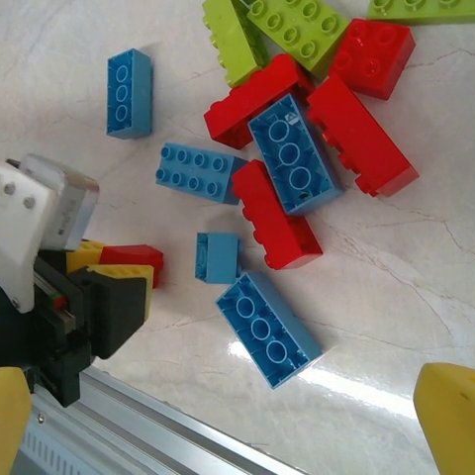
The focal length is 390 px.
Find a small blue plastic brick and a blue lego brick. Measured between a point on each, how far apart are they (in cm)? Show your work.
Small blue plastic brick: pixel (281, 346), depth ≈ 23.3 cm
Blue lego brick: pixel (305, 180), depth ≈ 22.6 cm
Difference in the image plane ≈ 10.0 cm
Depth difference = 23.3 - 22.6 = 0.7 cm
Distance = sqrt(difference in the image plane^2 + depth difference^2) = sqrt(10.0^2 + 0.7^2) = 10.0 cm
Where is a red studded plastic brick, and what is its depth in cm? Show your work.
Pixel: (375, 48)
Edges: (342, 41), (403, 68)
Size in pixels = sqrt((403 - 342)^2 + (68 - 41)^2) = 67 px
Physical size ≈ 3.5 cm
Depth = focal length * physical size / size in pixels = 390 * 3.5 / 67 = 20.4 cm
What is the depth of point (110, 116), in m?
0.32
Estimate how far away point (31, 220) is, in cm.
18.8
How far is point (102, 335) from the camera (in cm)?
24.2
